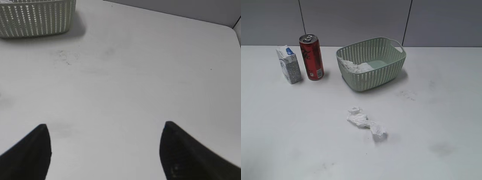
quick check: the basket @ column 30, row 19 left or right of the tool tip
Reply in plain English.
To line up with the basket @ column 30, row 19, the gripper must shift left.

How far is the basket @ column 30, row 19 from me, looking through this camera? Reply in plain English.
From the viewpoint of this photo, the basket @ column 30, row 19 is 44.8 centimeters away.

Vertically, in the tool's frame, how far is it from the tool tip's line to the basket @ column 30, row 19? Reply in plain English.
According to the wrist camera, the basket @ column 30, row 19 sits relative to the claw's center line at 3.3 centimeters up.

